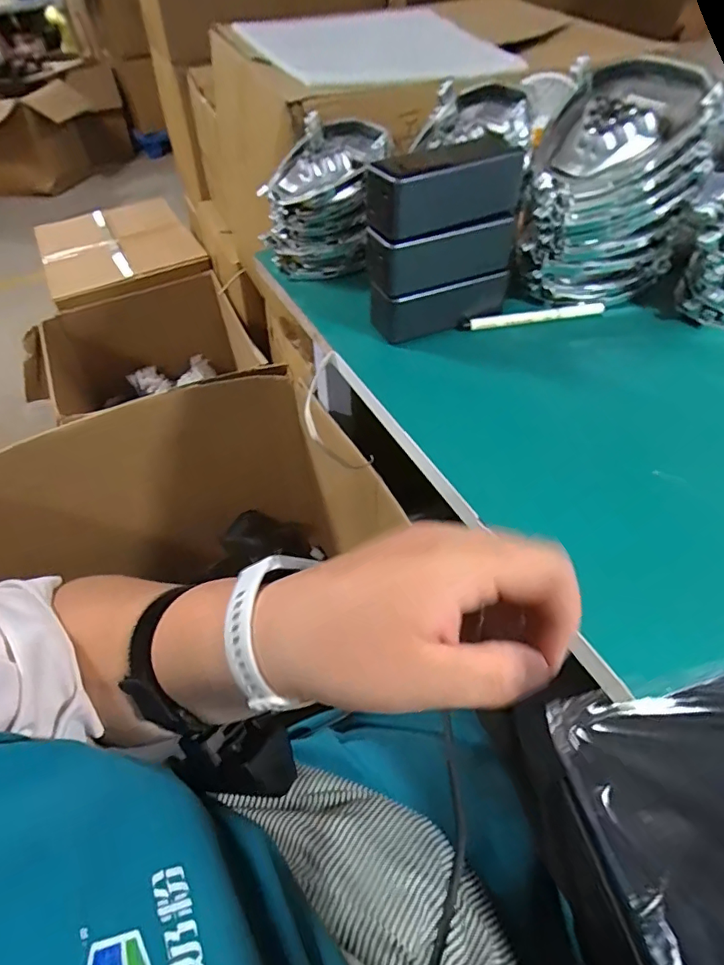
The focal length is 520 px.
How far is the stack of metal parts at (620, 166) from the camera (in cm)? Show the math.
Edge pixels: (659, 56), (563, 305)
Real size ≈ 25.9 cm
Size in pixels = √((659 − 563)² + (305 − 56)²) = 267 px
Distance = focal length × real size / size in pixels = 520 × 25.9 / 267 = 50.4 cm
